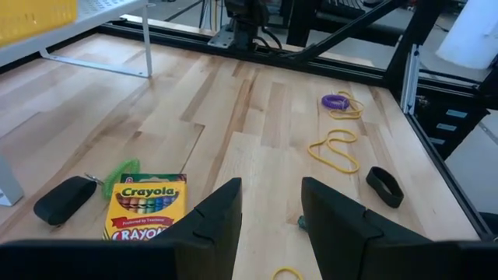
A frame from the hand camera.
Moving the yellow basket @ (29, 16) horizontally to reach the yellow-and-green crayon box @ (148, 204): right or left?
right
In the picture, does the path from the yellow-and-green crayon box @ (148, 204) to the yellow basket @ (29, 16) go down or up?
up
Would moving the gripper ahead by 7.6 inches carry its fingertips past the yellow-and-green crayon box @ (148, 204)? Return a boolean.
True
